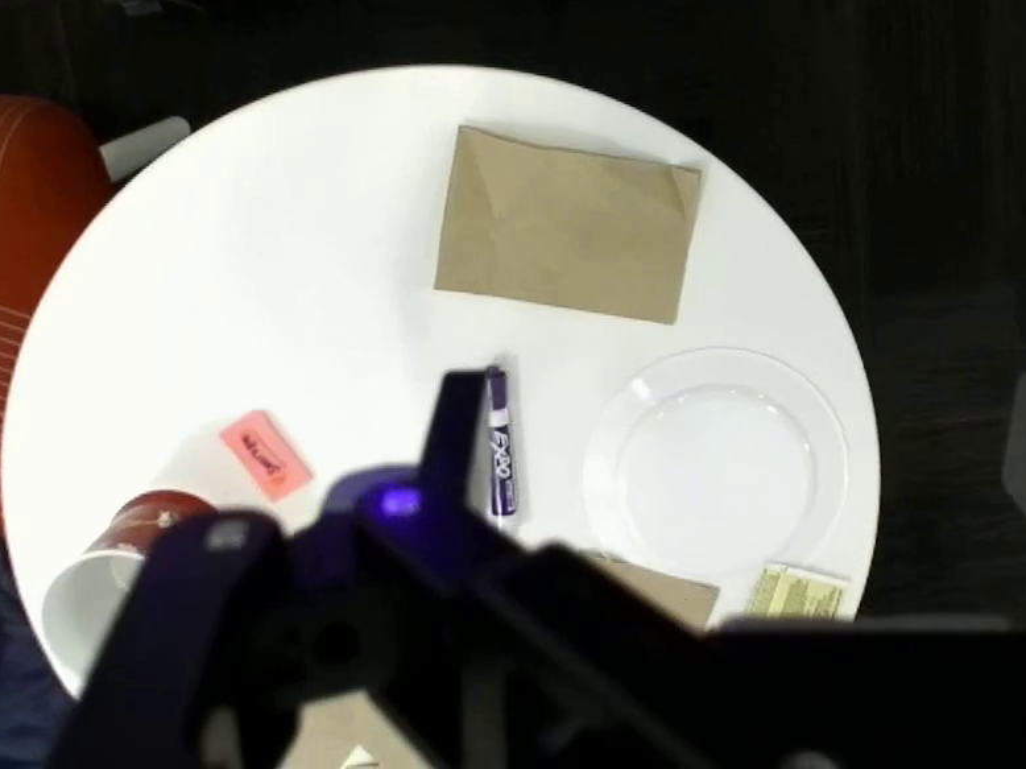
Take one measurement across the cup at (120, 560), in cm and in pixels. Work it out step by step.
True size ≈ 14.4 cm
Edge pixels: (51, 652), (175, 489)
Size in the image = √((175 - 51)² + (652 - 489)²) = 205 px
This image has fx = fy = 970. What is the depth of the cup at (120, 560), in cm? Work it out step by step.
Depth = focal length · true size / size in the image = 970 · 14.4 / 205 = 68.1 cm
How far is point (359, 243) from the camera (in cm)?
63.4
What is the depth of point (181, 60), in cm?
138.1
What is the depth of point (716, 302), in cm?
66.2
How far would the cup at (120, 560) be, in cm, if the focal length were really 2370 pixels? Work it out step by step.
Depth = focal length · true size / size in the image = 2370 · 14.4 / 205 = 166.5 cm
